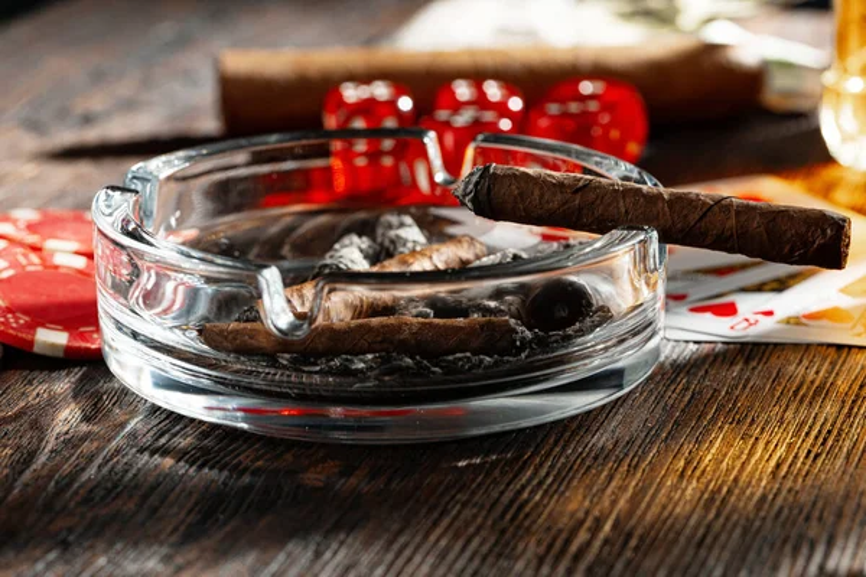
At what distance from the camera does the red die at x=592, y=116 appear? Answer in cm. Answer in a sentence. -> The range from the camera to the red die at x=592, y=116 is 44.3 centimeters.
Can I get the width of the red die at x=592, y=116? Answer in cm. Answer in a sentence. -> The true width of the red die at x=592, y=116 is 1.7 centimeters.
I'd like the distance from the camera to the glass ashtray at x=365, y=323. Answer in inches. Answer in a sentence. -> The camera sees the glass ashtray at x=365, y=323 at a depth of 11.6 inches.
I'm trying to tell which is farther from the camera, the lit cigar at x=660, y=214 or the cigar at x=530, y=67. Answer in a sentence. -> Of the lit cigar at x=660, y=214 and the cigar at x=530, y=67, the one with the larger depth is the cigar.
